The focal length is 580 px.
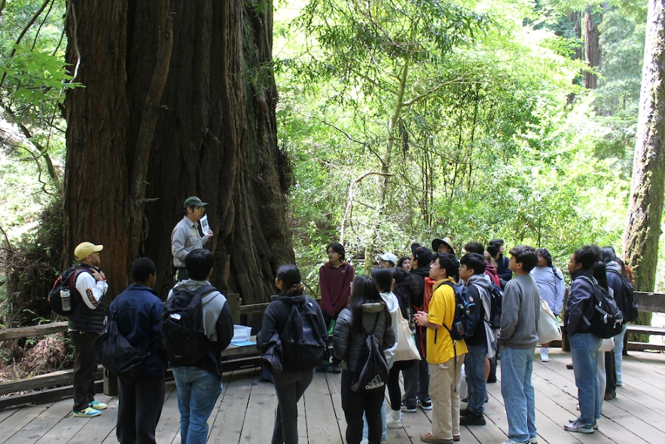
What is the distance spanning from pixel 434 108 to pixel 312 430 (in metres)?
8.69

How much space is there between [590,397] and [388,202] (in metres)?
7.89

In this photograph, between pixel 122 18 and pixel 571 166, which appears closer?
pixel 122 18

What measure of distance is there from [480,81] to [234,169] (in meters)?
6.09

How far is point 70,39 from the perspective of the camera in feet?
21.8

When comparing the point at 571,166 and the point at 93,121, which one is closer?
the point at 93,121

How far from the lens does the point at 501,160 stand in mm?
11998

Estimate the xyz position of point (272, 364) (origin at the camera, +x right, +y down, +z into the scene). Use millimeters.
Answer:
(-398, 940, 3770)

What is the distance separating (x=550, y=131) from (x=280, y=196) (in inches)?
264

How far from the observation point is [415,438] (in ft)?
16.2

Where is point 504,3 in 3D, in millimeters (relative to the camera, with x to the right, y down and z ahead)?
(4167, -5284, 14320)

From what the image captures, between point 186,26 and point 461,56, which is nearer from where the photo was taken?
point 186,26

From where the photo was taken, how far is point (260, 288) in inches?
312

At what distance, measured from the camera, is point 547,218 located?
40.1 feet

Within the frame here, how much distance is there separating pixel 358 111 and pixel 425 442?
8.19 m

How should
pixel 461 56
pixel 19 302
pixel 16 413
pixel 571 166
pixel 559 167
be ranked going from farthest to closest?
pixel 571 166
pixel 559 167
pixel 461 56
pixel 19 302
pixel 16 413

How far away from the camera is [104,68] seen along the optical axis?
21.7ft

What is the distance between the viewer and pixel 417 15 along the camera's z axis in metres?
8.59

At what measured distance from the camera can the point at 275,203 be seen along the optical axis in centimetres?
864

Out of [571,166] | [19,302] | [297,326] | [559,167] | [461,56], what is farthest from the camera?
[571,166]

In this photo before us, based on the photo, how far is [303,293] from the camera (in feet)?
13.2

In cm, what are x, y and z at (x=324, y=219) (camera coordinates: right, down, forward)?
(-17, -5, 1255)

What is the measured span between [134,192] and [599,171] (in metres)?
14.6
